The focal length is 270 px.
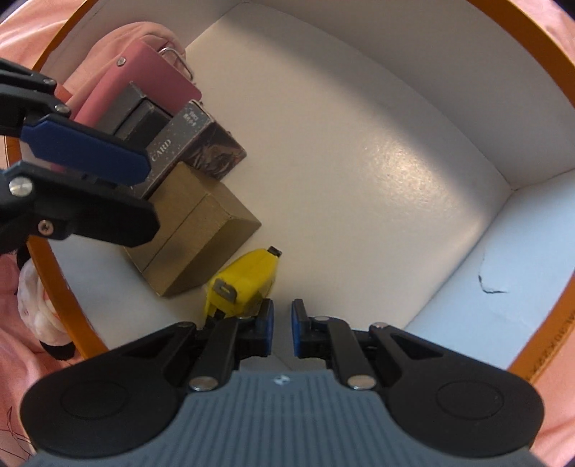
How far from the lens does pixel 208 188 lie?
12.6cm

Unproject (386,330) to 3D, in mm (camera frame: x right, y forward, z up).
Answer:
(35, 85, -30)

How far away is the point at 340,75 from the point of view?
0.161 metres

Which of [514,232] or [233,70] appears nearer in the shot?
[514,232]

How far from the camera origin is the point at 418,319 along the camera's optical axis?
0.487 ft

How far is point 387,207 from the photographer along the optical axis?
0.511ft

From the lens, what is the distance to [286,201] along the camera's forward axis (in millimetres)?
166

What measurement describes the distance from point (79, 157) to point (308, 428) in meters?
0.110

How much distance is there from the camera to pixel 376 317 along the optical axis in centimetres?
15.6

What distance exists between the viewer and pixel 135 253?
126 mm

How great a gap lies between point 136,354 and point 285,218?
0.392 ft

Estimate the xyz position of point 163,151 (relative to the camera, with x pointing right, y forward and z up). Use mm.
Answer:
(-63, 125, 48)

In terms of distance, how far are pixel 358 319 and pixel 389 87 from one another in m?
0.159

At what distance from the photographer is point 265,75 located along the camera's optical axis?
0.170 meters

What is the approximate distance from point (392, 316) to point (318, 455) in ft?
0.441

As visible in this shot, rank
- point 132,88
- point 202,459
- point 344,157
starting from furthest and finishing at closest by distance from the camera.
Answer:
point 344,157 → point 132,88 → point 202,459

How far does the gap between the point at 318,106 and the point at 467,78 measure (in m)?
0.100

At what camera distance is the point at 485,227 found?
143mm

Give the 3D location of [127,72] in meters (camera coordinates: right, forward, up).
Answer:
(-0.091, 0.113, 0.098)

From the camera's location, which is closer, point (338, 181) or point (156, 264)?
point (156, 264)

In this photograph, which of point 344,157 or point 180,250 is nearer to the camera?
point 180,250

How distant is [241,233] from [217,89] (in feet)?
0.386

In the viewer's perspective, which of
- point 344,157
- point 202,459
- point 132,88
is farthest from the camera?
point 344,157
